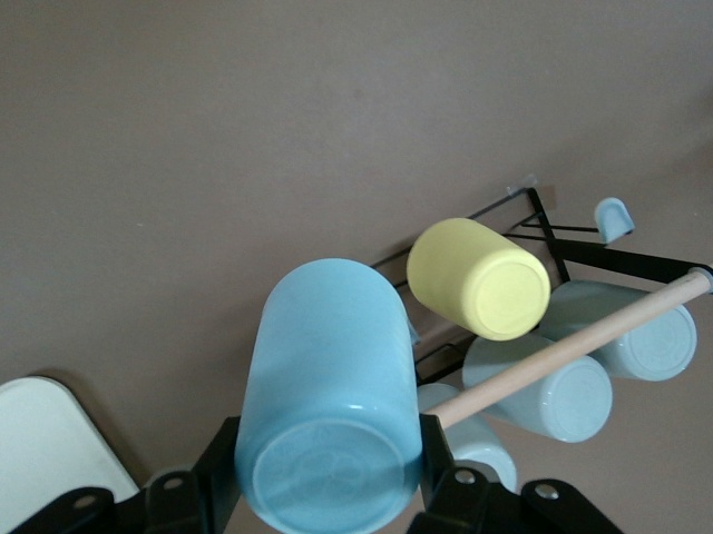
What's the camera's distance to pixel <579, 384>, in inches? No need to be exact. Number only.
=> 11
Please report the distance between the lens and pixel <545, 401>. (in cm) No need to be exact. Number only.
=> 27
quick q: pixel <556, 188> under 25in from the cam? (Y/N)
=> Y
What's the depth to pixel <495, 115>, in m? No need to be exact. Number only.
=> 0.40
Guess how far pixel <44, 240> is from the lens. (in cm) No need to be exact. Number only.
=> 36
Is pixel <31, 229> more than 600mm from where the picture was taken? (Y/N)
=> N
